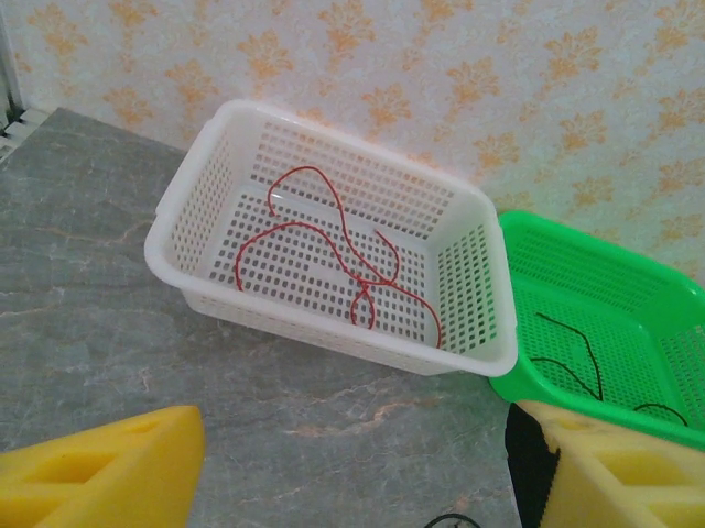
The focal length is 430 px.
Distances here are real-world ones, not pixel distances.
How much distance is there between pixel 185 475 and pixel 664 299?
74.8 centimetres

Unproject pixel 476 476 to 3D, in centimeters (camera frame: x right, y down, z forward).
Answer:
(13.1, 21.6, 43.7)

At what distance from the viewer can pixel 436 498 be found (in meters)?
0.410

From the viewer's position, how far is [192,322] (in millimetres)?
427

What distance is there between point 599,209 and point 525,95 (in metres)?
0.205

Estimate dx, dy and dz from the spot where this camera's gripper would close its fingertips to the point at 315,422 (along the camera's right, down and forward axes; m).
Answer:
(-0.031, 0.116, 0.319)

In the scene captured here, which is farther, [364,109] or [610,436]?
[364,109]

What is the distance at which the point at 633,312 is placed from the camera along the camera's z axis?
0.665m

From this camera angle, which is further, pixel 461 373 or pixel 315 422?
pixel 461 373

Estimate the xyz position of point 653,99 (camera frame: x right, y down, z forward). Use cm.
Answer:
(32.1, -17.3, 44.9)

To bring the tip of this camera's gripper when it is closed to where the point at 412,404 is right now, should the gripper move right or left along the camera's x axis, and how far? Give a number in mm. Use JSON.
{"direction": "right", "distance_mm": 68}

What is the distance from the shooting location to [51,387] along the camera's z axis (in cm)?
35.2

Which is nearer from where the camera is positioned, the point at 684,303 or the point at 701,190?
the point at 701,190

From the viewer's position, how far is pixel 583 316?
63.8 centimetres

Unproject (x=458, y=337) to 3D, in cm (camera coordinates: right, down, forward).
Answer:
(12.2, 7.9, 47.5)

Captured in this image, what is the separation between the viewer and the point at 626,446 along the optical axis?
7.0cm

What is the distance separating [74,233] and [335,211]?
296 millimetres

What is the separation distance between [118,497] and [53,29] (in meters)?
0.565

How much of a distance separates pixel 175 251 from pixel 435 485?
328mm

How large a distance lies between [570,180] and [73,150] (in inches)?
23.53

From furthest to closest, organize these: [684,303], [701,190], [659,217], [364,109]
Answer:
[684,303] > [659,217] > [701,190] > [364,109]

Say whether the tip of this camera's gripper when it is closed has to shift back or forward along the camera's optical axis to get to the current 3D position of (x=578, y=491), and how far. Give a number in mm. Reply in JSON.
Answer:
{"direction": "back", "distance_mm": 30}

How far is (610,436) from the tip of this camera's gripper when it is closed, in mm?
49

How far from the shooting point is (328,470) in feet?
1.283

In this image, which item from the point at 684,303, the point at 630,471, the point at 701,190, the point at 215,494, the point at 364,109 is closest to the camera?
the point at 630,471

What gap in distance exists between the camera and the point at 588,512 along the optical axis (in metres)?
0.061

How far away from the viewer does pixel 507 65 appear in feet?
1.440
